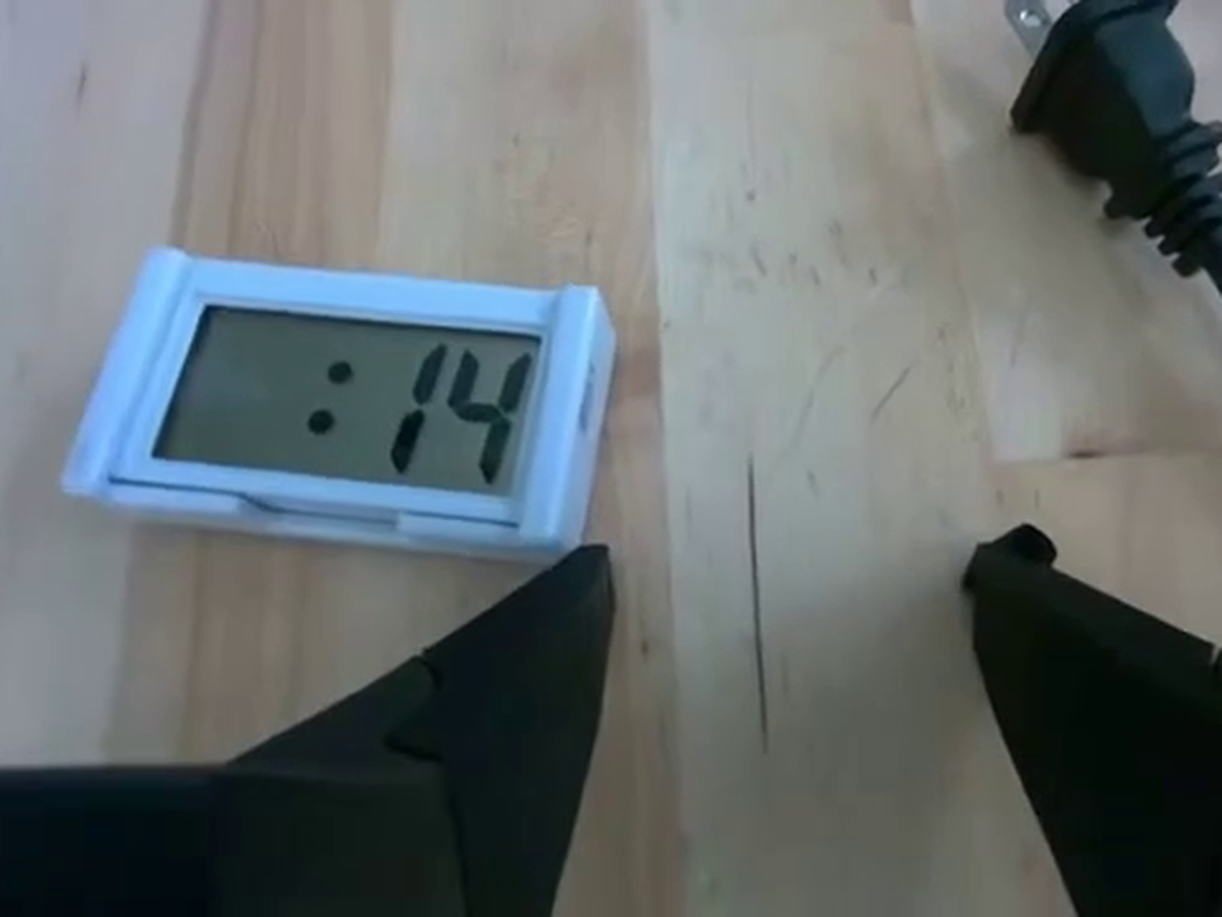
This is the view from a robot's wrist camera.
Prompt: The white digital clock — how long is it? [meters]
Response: 0.065 m

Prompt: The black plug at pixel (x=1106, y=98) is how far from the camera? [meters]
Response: 0.117 m

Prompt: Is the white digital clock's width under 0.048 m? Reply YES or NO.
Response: YES

